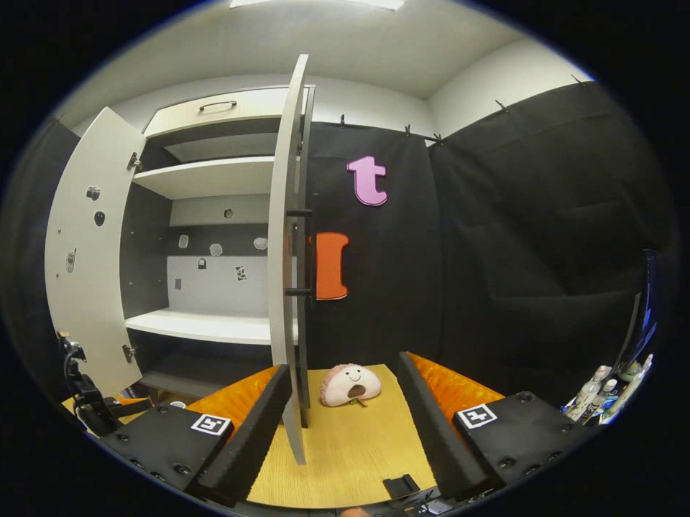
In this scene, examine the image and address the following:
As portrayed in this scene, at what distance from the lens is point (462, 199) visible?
100.1 cm

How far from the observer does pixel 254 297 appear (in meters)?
0.711

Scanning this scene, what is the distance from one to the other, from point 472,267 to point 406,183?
564 millimetres

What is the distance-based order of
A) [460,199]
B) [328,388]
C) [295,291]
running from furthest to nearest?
[460,199], [328,388], [295,291]

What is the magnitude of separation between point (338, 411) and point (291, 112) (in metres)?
0.840

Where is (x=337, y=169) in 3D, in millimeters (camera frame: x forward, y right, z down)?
(1010, -32, -479)

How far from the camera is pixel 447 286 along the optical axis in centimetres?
102.0

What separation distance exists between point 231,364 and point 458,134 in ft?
5.357

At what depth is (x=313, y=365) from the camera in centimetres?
92.4

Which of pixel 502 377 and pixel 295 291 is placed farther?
pixel 502 377

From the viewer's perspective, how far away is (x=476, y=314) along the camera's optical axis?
2.816 feet

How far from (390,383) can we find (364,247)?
0.660 metres

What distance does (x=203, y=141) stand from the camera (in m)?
0.530

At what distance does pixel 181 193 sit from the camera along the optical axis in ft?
1.927

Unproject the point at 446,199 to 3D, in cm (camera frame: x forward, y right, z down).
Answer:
(108.6, 53.4, -35.3)

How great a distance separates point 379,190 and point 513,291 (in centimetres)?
78.5

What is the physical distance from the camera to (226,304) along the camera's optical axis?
70.4 cm

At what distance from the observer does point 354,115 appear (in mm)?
1280

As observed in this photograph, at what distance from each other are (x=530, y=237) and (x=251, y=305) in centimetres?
108.0

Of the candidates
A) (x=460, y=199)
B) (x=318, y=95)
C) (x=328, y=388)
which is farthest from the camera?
(x=318, y=95)

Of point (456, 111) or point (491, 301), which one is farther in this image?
point (456, 111)

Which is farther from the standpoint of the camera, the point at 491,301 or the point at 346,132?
the point at 346,132

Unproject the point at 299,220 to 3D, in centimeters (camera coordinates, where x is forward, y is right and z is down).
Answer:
(46.5, -9.4, -9.1)
